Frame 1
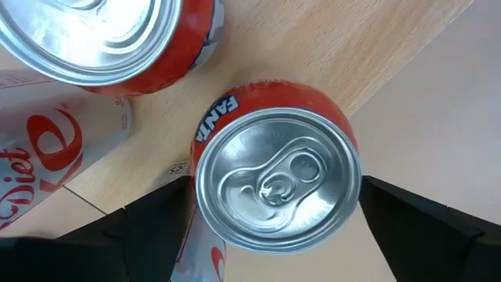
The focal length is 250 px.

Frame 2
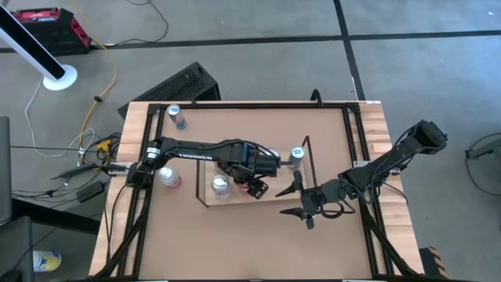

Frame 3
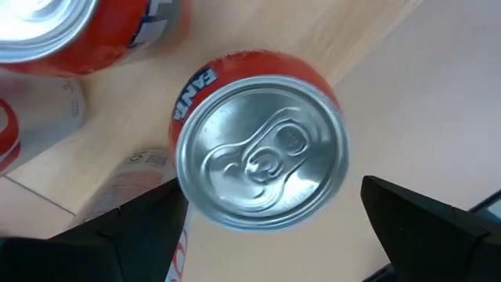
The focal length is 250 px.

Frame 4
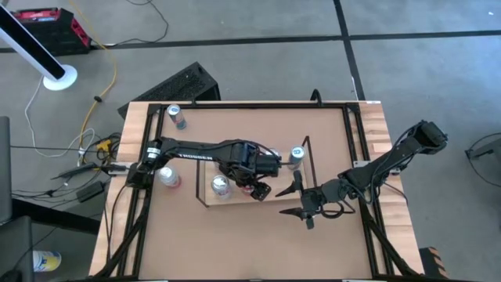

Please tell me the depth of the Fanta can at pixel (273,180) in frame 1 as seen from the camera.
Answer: 8.9 centimetres
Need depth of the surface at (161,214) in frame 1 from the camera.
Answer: 7.7 centimetres
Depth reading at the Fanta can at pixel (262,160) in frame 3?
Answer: 8.4 centimetres
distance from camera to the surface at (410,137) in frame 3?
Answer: 28.0 centimetres
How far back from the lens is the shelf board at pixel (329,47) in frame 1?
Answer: 18.7 centimetres
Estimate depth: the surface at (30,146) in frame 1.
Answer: 9.9 centimetres
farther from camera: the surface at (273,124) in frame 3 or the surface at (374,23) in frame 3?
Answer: the surface at (374,23) in frame 3
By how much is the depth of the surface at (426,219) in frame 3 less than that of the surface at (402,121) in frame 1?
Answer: 18.2 centimetres
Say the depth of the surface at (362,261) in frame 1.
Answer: 33.4 centimetres
